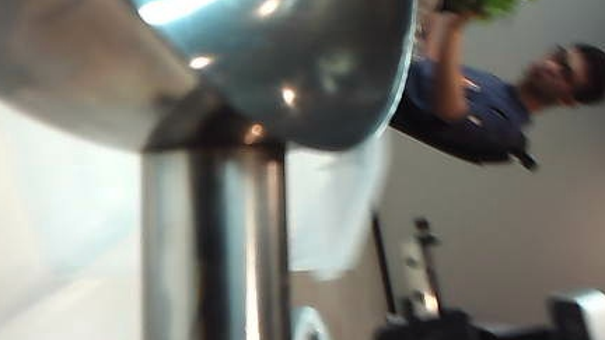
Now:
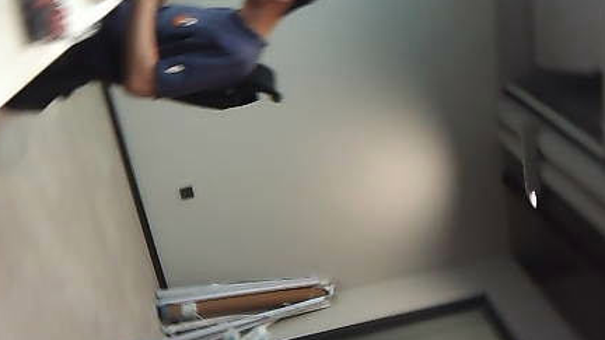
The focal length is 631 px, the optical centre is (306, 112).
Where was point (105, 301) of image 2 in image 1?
[350, 321]
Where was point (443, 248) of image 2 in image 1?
out of view
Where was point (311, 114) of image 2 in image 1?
[559, 162]
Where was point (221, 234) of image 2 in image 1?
[457, 277]
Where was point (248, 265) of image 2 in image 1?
[482, 313]
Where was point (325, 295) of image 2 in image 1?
out of view
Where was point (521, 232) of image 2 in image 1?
out of view
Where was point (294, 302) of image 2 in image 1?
out of view
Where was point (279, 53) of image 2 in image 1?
hidden
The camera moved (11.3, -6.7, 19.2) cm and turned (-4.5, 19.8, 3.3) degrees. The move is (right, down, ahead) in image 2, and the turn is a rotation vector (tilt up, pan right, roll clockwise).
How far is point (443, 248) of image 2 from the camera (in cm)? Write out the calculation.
Match in image 1: out of view, so can't triangulate
Depth ≈ 443.2 cm
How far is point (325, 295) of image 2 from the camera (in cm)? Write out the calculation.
Match in image 1: out of view, so can't triangulate
Depth ≈ 434.0 cm
